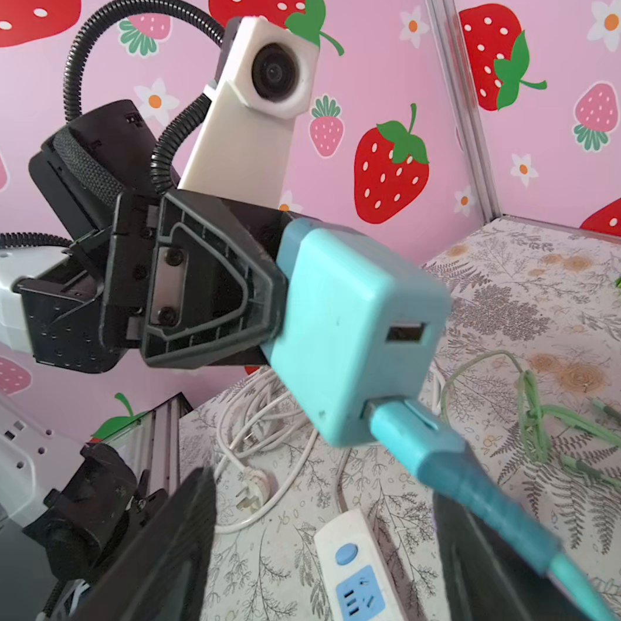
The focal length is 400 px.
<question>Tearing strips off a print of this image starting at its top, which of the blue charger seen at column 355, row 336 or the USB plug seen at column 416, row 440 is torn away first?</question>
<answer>the blue charger</answer>
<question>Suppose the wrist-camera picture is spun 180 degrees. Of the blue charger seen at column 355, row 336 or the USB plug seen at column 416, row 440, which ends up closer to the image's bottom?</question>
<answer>the blue charger</answer>
